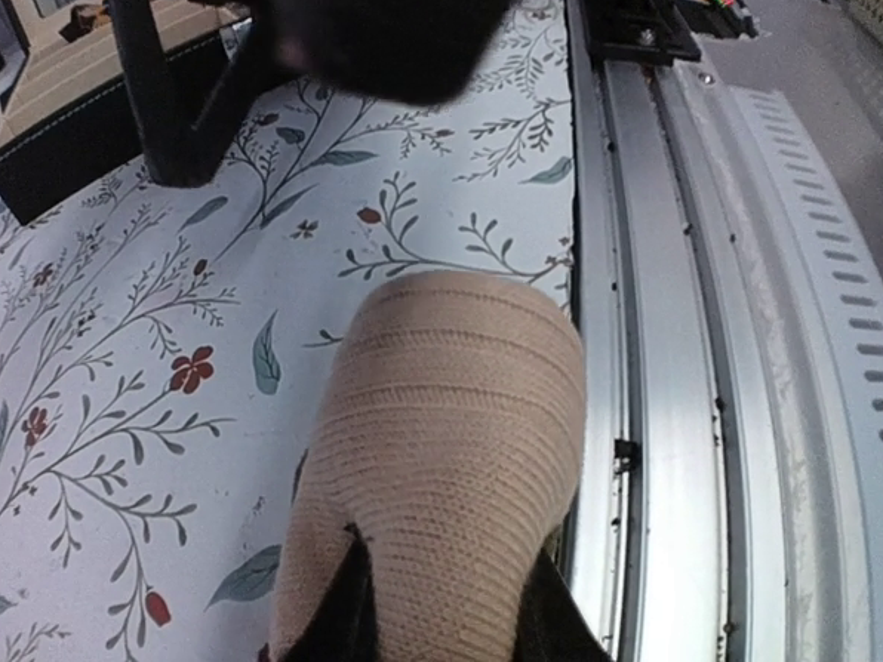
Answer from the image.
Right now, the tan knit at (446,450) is 1.3 in from the gripper tips.
